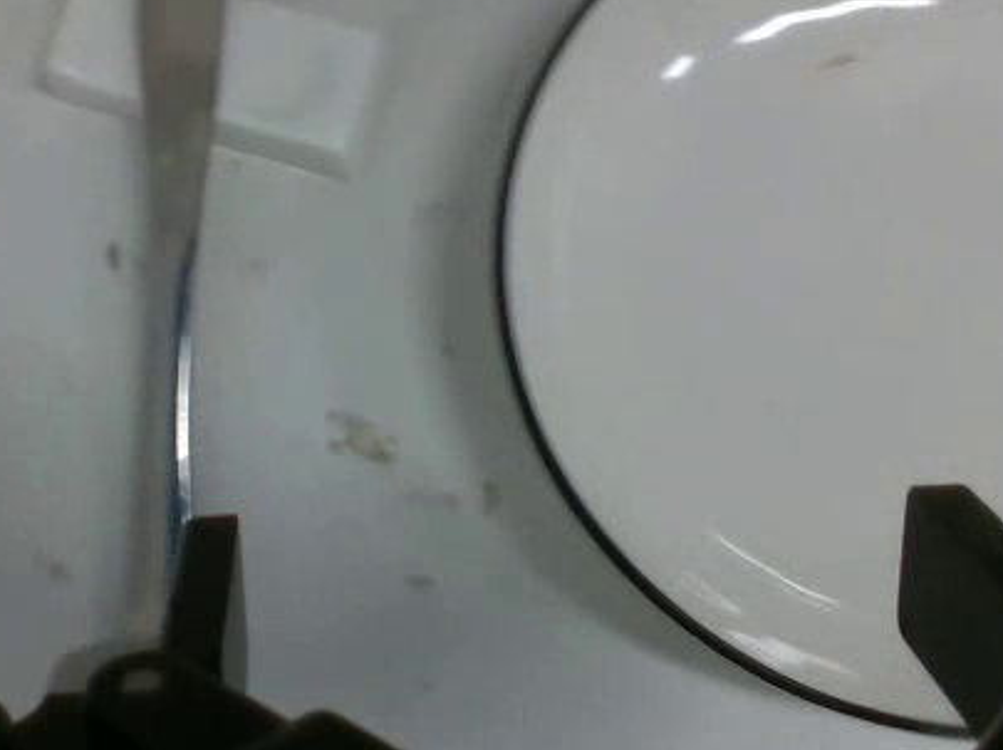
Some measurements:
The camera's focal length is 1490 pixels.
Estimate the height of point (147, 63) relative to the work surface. 1.6 cm
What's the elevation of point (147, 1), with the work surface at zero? 1.7 cm
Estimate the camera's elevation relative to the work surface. 33.1 cm
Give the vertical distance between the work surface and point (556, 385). 2.2 cm
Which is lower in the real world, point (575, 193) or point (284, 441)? point (284, 441)
